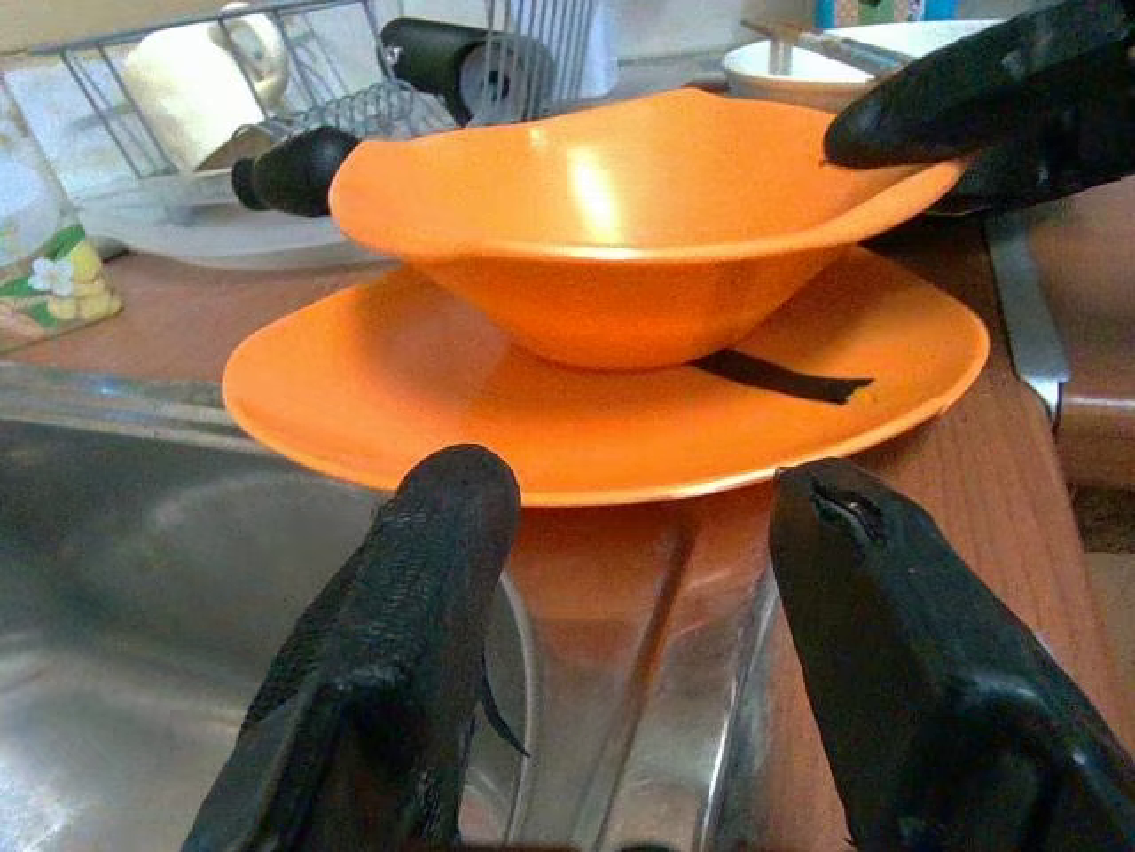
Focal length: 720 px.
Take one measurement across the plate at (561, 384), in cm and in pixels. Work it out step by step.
Physical size ≈ 20.0 cm
Edge pixels: (223, 399), (983, 367)
Apparent size = √((983 − 223)² + (399 − 367)²) = 761 px
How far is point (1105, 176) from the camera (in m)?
0.21
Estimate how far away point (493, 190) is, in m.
0.28
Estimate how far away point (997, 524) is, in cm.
17.1
